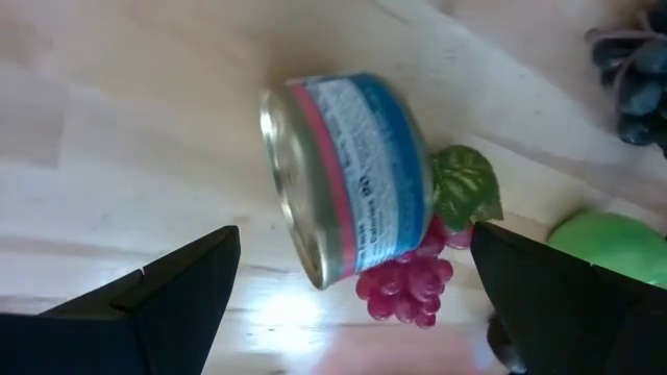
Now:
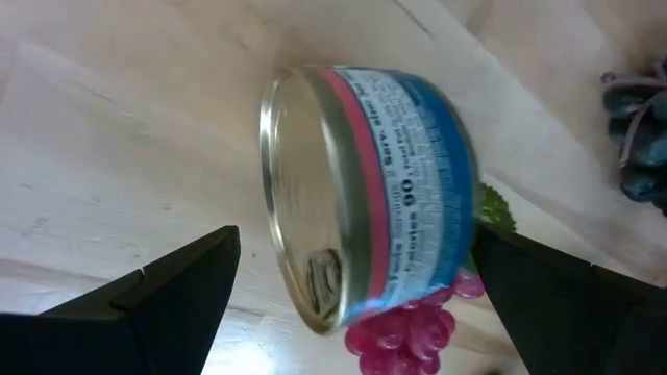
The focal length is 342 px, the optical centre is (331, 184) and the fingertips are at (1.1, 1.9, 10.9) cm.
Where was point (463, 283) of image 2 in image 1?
[453, 237]
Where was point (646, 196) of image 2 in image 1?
[646, 139]
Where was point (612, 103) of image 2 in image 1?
[600, 57]
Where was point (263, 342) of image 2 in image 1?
[290, 292]
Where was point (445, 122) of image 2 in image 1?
[397, 123]
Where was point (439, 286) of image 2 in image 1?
[406, 249]
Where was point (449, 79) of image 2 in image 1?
[428, 58]
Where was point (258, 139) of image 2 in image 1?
[262, 136]
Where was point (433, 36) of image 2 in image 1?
[407, 21]
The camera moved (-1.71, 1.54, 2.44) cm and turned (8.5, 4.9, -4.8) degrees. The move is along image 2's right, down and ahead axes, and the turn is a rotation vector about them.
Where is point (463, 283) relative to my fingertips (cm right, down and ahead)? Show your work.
In image 1: (453, 237)
Lens distortion: small
With the camera's turn undone = (453, 237) rotated by (-8.5, -4.9, 4.8) degrees = (418, 297)
Shift in x = 418 − 463 = -45 px
Pixels from centre = 418 − 331 = 87 px
Depth = (focal length × move right − pixels from centre × move ahead) ÷ shift = (342 × (-1.71) − 87 × 2.44) ÷ (-45) = (-584.82 − 212.28) ÷ (-45) = -797.1 ÷ (-45) = 17.7 cm
Right of the camera = (x − centre x) × depth ÷ focal length = (463 − 331) × 17.7 ÷ 342 = 6.8 cm
Down from the camera = (y − centre y) × depth ÷ focal length = (283 − 184) × 17.7 ÷ 342 = 5.1 cm
From the fingertips = (right, down, depth) − fingertips = (6.8, 5.1, 17.7) − (1.1, 1.9, 10.9) = (5.7, 3.2, 6.8) cm
Would closing now pinch that exact spot? no
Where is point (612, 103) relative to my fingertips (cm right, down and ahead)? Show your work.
In image 1: (600, 57)
Lens distortion: small
With the camera's turn undone = (600, 57) rotated by (-8.5, -4.9, 4.8) degrees = (554, 137)
Shift in x = 554 − 612 = -58 px
Pixels from centre = 554 − 331 = 223 px
Depth = (focal length × move right − pixels from centre × move ahead) ÷ shift = (342 × (-1.71) − 223 × 2.44) ÷ (-58) = (-584.82 − 544.12) ÷ (-58) = -1128.94 ÷ (-58) = 19.5 cm
Right of the camera ≈ 16.3 cm
Down from the camera ≈ -4.7 cm
From the fingertips = (right, down, depth) − fingertips = (16.3, -4.7, 19.5) − (1.1, 1.9, 10.9) = (15.2, -6.6, 8.6) cm
Would closing now pinch that exact spot? no
